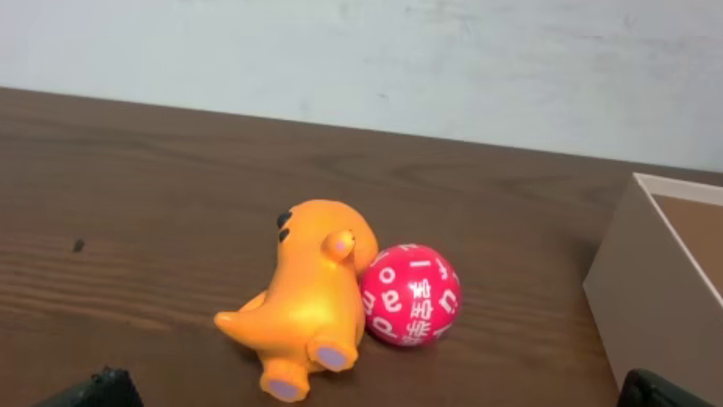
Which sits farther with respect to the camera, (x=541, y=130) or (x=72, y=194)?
(x=541, y=130)

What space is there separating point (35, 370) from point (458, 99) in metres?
0.480

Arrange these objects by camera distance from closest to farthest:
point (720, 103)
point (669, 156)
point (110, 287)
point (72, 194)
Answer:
point (110, 287), point (72, 194), point (720, 103), point (669, 156)

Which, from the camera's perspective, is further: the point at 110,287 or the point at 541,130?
the point at 541,130

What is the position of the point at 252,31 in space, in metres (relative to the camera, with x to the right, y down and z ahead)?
(-0.120, -0.188, 0.562)

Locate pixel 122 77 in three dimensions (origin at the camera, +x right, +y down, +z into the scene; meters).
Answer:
(-0.278, -0.147, 0.596)

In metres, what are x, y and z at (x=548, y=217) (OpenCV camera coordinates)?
(0.181, 0.014, 0.486)

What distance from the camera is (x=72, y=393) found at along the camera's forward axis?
8.1cm

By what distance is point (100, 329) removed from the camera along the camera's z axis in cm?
30.9

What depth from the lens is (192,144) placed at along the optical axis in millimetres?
537

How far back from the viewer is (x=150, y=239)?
39.1cm

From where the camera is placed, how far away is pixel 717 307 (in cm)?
22.9

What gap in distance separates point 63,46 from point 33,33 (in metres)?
0.033

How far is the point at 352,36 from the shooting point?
0.561 meters

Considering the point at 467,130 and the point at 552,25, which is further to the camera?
the point at 467,130

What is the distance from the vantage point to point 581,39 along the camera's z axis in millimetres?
552

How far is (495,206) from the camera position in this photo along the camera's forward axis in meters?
0.493

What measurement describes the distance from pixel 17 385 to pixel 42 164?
0.264m

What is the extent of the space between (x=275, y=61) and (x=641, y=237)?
420mm

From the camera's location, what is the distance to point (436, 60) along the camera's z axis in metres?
0.570

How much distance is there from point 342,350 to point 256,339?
0.141ft

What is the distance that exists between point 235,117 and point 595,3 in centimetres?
41.7

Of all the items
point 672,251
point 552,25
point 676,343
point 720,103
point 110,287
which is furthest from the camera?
point 720,103
